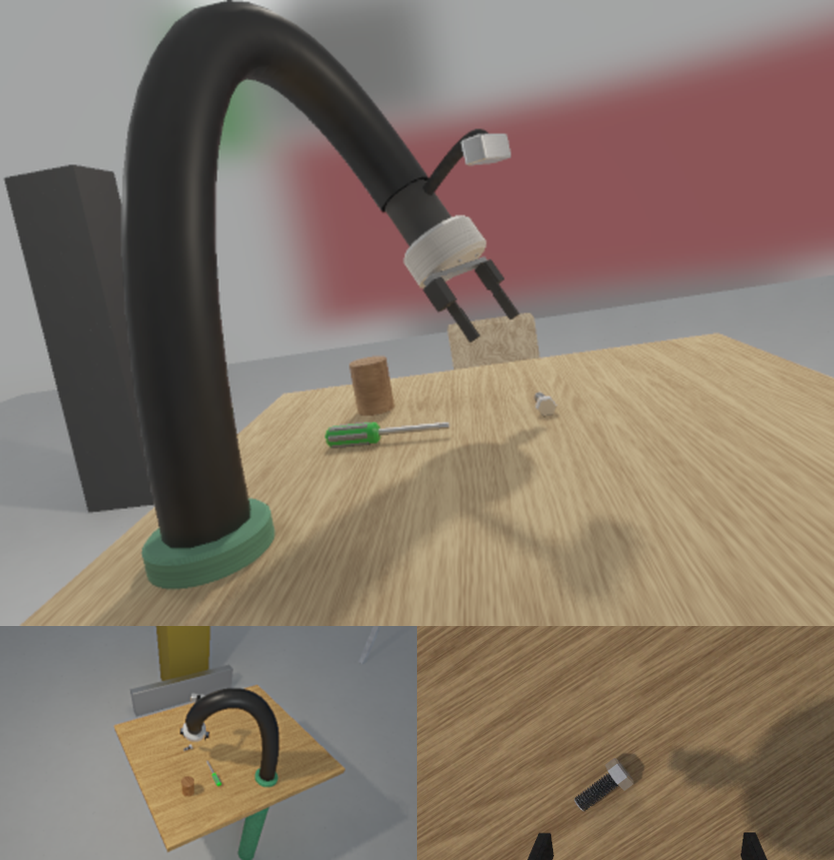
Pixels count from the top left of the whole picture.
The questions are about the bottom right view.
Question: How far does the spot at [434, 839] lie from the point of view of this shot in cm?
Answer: 27.0 cm

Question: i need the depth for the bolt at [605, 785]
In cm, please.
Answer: 24.6 cm

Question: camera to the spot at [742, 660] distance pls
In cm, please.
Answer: 26.0 cm

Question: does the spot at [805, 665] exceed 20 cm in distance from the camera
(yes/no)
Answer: yes

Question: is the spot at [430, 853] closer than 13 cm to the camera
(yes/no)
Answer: no

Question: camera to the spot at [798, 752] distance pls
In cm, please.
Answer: 24.9 cm

